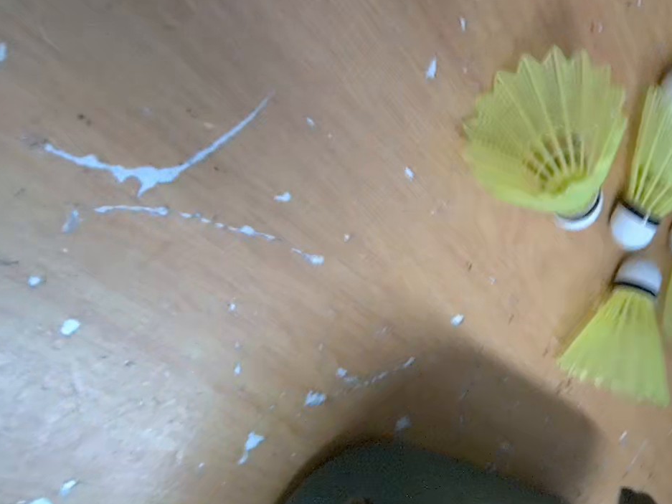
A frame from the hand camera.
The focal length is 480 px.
From the viewpoint of this photo, the spot at pixel (252,345) is 19.8 cm away.
The photo places the spot at pixel (87,12) at a depth of 15.1 cm.
The Euclidean distance from the spot at pixel (295,16) to the spot at pixel (272,249) measures 7.5 cm.
Of the spot at pixel (272,249) and the spot at pixel (386,432), the camera is closer to the spot at pixel (272,249).
The distance between the lens and the spot at pixel (590,181) is 17.7 cm.
